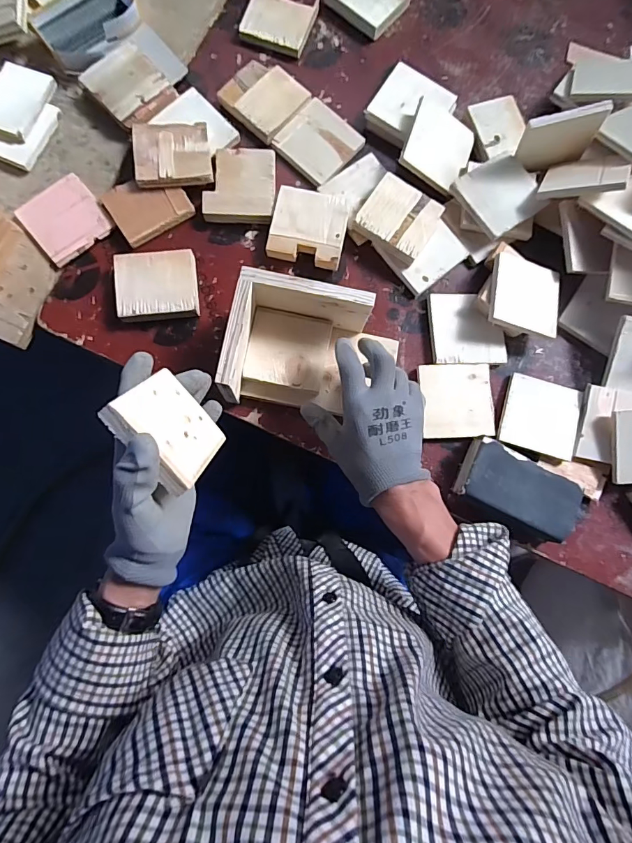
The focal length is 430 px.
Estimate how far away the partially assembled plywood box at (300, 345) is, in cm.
48.9
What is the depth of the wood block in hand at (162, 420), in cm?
35.1
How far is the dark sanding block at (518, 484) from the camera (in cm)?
51.7
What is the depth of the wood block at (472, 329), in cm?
54.8
